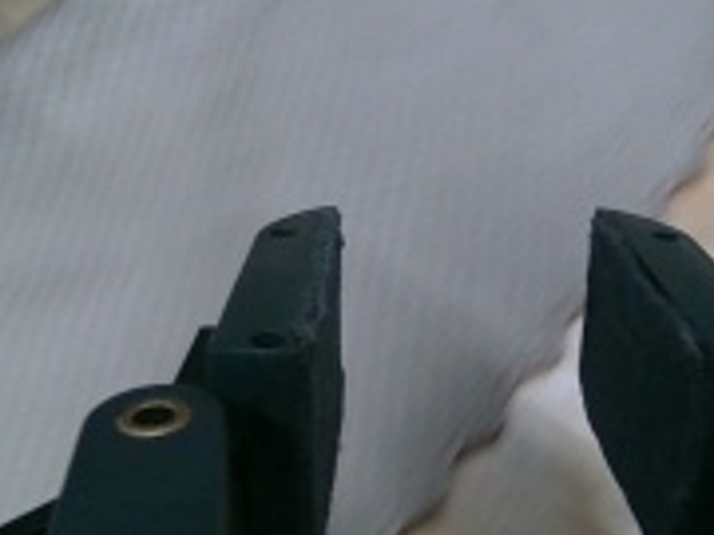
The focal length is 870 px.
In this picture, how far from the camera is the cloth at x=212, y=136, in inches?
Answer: 6.2in
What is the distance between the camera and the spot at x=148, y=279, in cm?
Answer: 14.3cm
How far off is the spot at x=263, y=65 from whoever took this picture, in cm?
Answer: 16.4cm
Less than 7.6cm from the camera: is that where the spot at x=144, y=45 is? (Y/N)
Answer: N
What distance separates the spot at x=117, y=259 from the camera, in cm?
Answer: 14.6cm
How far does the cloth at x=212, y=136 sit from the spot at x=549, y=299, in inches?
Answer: 2.7in
